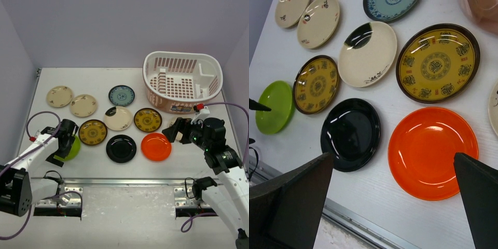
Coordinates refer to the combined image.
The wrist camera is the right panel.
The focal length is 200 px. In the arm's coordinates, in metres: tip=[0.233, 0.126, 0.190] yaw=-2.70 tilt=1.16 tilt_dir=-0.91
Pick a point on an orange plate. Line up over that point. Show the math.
Orange plate: pixel (433, 153)
Going straight down, the gripper lands at: (450, 169)
Offset right in the image ≈ -0.025 m
Offset up in the image ≈ 0.026 m
Image right, in the arm's axes = (cos(yaw), sin(yaw)) = (cos(-2.70), sin(-2.70)) = (-0.904, -0.427)
Image up, in the arm's axes = (-sin(yaw), cos(yaw)) = (0.427, -0.904)
Move = offset right · image right + offset up · image up = -0.025 · (-0.904, -0.427) + 0.026 · (0.427, -0.904) = (0.034, -0.013) m
New position = tip + move = (0.233, 0.126) + (0.034, -0.013) = (0.267, 0.113) m
Length of the move = √(0.034² + (-0.013)²) = 0.036 m
Already lined up (within 0.02 m)? 0.036 ≥ 0.02, so no
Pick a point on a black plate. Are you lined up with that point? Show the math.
Black plate: pixel (350, 134)
Going straight down, the gripper lands at: (450, 169)
Offset right in the image ≈ -0.195 m
Offset up in the image ≈ 0.078 m
Image right, in the arm's axes = (cos(yaw), sin(yaw)) = (cos(-2.70), sin(-2.70)) = (-0.904, -0.427)
Image up, in the arm's axes = (-sin(yaw), cos(yaw)) = (0.427, -0.904)
Move = offset right · image right + offset up · image up = -0.195 · (-0.904, -0.427) + 0.078 · (0.427, -0.904) = (0.210, 0.013) m
New position = tip + move = (0.233, 0.126) + (0.210, 0.013) = (0.443, 0.139) m
Length of the move = √(0.210² + 0.013²) = 0.210 m
Lined up (within 0.02 m)? 0.210 ≥ 0.02, so no
